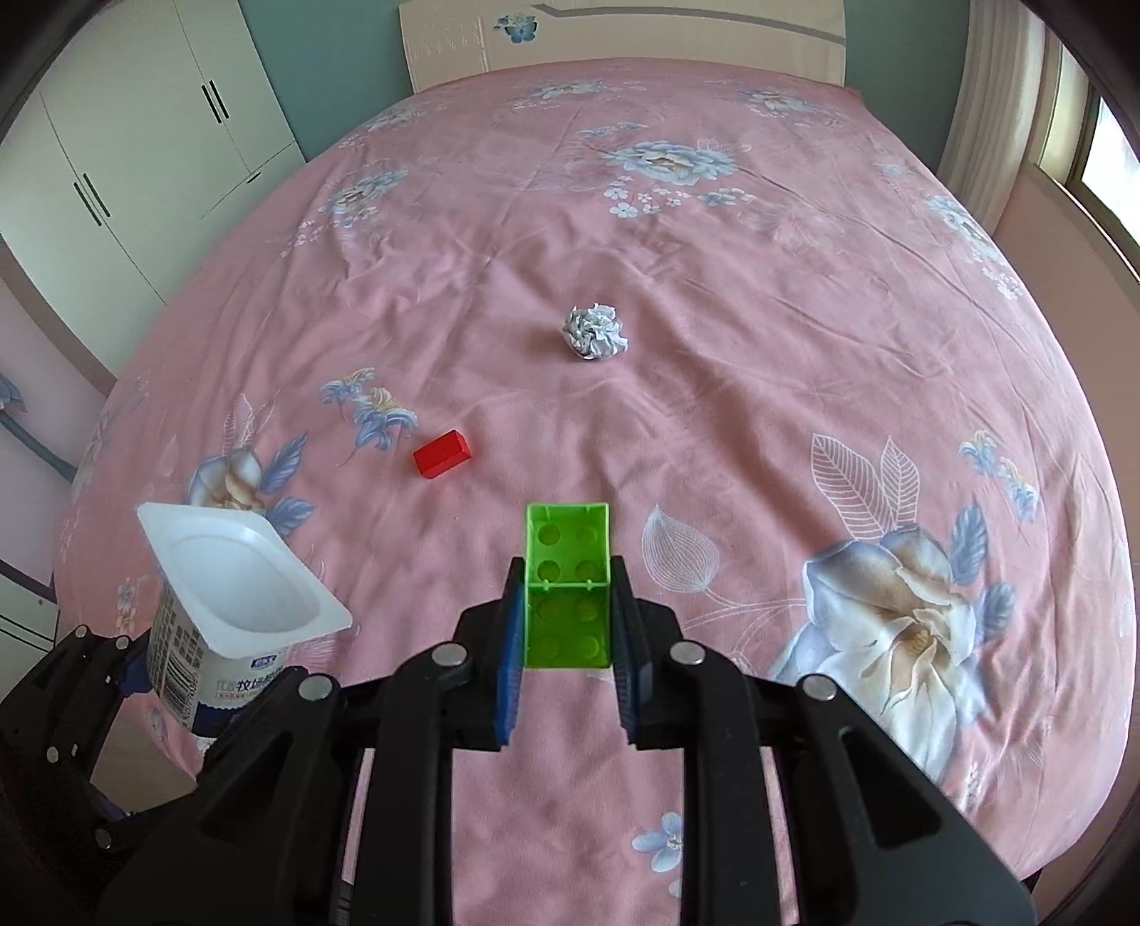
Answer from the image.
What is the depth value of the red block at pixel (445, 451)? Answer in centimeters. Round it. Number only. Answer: 33
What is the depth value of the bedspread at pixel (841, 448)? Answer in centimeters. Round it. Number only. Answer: 30
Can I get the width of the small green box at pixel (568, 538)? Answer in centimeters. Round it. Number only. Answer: 2
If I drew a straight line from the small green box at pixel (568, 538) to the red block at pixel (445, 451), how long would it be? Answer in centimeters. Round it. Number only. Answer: 24
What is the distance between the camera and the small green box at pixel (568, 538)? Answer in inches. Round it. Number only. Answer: 4
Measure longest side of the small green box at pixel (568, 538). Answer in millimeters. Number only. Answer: 43
